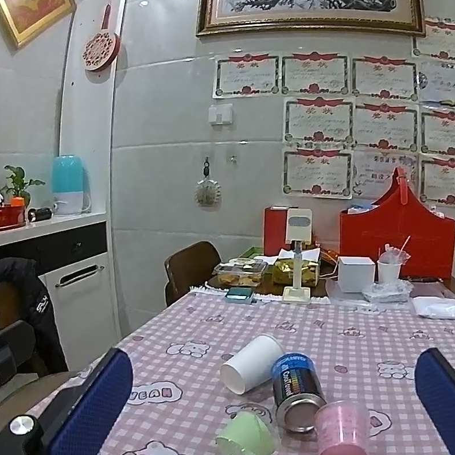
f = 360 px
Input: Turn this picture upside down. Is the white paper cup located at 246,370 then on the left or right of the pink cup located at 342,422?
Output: Right.
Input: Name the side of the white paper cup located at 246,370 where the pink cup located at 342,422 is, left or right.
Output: Right.
